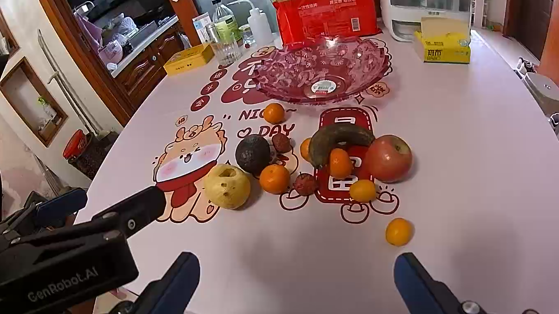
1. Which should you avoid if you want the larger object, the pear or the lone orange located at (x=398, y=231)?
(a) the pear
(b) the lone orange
(b) the lone orange
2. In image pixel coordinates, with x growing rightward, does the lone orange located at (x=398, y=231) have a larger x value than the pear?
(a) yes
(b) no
(a) yes
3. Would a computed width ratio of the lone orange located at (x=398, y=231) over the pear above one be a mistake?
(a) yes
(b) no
(a) yes
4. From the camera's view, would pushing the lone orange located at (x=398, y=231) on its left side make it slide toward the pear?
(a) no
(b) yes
(a) no
